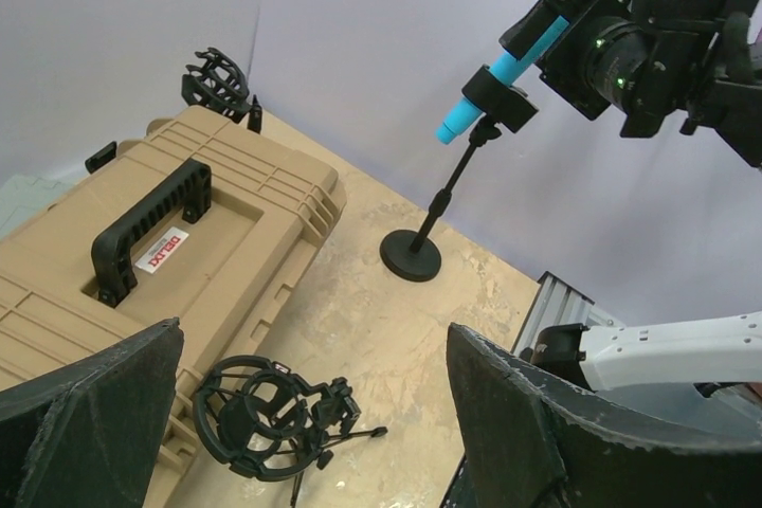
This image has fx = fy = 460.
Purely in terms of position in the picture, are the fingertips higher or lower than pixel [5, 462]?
Higher.
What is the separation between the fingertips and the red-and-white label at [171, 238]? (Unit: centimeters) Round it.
33 cm.
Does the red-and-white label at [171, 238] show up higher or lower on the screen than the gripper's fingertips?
Higher.
